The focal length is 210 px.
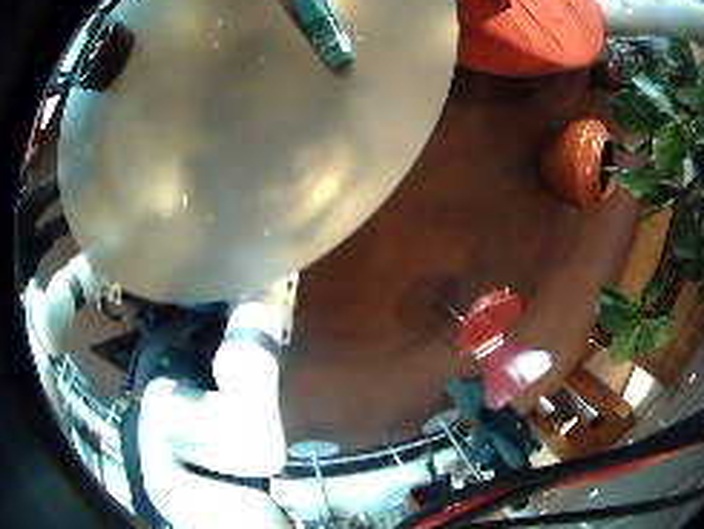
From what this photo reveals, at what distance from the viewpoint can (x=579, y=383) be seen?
3.300m

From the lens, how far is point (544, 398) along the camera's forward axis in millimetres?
3891

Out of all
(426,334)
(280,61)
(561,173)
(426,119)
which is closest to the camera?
(280,61)

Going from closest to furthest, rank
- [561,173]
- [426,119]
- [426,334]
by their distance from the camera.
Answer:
[426,119] < [561,173] < [426,334]

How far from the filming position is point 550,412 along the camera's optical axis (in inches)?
141.03

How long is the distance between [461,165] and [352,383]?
1831 mm

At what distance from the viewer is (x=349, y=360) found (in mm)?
1581

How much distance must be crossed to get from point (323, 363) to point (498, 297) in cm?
127.6

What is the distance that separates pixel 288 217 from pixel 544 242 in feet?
7.084

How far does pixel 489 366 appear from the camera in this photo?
3.358 ft

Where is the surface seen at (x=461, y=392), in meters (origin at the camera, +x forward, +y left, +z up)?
(1.901, -1.066, -1.389)

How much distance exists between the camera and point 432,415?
233.3cm

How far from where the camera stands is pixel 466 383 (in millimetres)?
2022

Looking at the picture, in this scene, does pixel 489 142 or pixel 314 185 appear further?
pixel 489 142

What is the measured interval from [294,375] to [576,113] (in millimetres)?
3273

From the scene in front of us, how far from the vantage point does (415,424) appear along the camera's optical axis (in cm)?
234.4

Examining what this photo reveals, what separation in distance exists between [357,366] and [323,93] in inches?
67.85

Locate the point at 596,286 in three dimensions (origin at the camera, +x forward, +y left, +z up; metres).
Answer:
(2.159, -4.060, -0.528)

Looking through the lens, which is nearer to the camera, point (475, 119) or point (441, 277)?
point (475, 119)

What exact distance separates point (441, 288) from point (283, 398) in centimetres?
157.7

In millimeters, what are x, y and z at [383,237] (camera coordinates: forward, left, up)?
(1200, -175, 153)

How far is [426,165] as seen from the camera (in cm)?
105.1
